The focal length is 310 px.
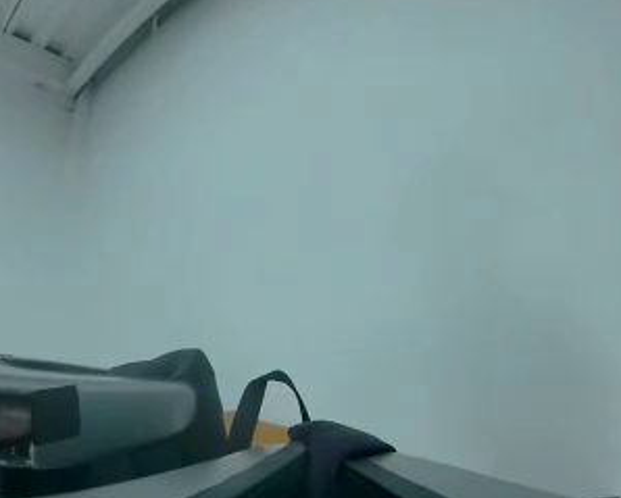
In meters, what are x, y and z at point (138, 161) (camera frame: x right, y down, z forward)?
(-0.755, -0.395, 1.301)

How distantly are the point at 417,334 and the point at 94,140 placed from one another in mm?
1929

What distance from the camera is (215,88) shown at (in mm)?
1122

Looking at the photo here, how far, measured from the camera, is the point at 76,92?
5.679 ft

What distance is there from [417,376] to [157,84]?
1606 millimetres

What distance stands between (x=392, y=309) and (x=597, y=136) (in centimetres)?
59.0

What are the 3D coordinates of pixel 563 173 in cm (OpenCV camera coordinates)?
(51.5, -16.8, 53.4)

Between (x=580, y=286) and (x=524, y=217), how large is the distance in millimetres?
177

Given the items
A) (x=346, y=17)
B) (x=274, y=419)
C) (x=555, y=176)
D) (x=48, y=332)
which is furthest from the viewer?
(x=48, y=332)

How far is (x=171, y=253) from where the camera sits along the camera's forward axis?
107.0 centimetres

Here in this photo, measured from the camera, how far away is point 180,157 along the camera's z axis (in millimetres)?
1144

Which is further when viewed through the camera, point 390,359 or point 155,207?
point 155,207

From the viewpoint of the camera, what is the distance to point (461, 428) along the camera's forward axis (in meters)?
0.536

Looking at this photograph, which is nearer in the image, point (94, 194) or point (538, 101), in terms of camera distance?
point (538, 101)

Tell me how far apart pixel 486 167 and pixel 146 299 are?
45.72 inches

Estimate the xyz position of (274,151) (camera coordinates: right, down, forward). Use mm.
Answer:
(-108, -289, 917)

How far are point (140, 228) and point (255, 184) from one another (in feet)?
1.943

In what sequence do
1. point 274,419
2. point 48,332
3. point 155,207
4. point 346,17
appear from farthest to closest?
point 48,332, point 155,207, point 346,17, point 274,419

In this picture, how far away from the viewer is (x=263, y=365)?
0.801 metres

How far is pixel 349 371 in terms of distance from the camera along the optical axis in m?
0.684

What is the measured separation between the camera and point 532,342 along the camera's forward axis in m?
0.507

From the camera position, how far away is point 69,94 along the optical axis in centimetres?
172.6

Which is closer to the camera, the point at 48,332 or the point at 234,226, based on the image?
the point at 234,226
